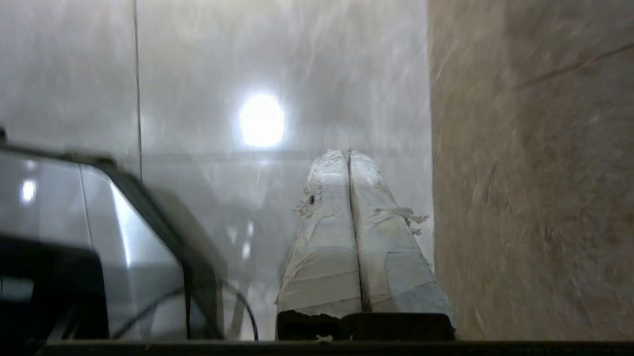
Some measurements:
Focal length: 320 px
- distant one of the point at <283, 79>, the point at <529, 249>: point at <283, 79>
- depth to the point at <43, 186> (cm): 34.7
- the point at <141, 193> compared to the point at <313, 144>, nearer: point at <141, 193>
